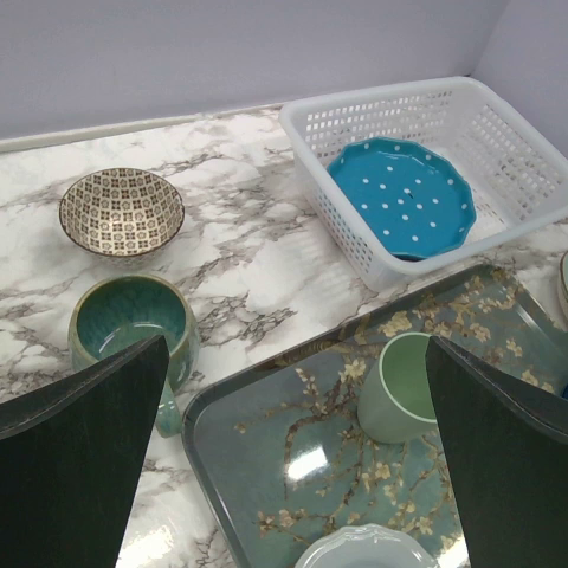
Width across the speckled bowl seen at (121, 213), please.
11.1 centimeters

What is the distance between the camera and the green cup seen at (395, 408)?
35.6 centimeters

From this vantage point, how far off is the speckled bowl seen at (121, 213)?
50.5 centimeters

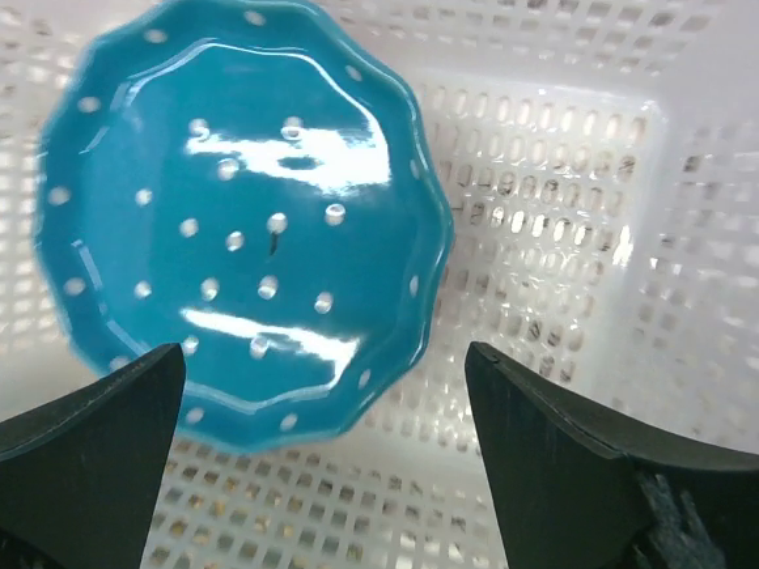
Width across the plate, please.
19.3 centimeters

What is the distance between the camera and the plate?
22.7 centimeters

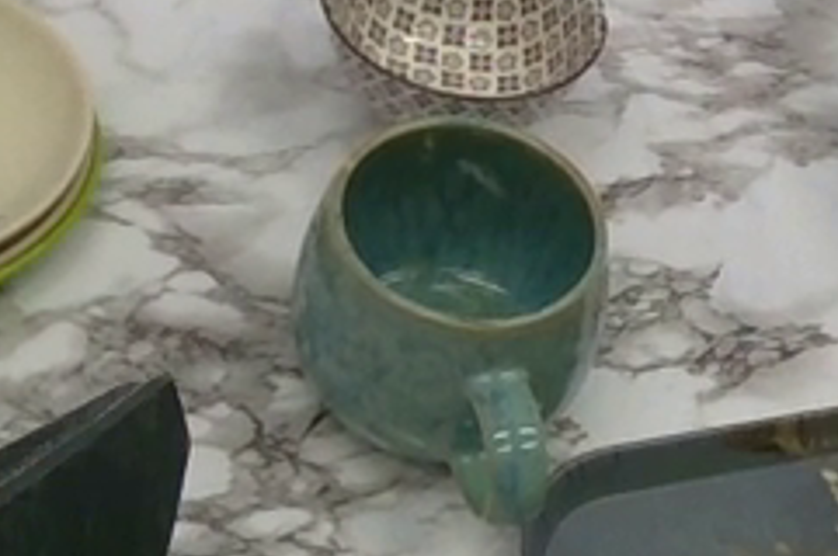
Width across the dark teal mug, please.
10.0 centimeters

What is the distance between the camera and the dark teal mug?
42.0 centimeters

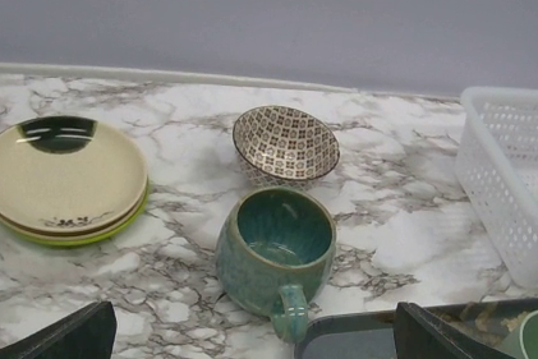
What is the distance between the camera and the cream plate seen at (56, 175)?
49.1 centimeters

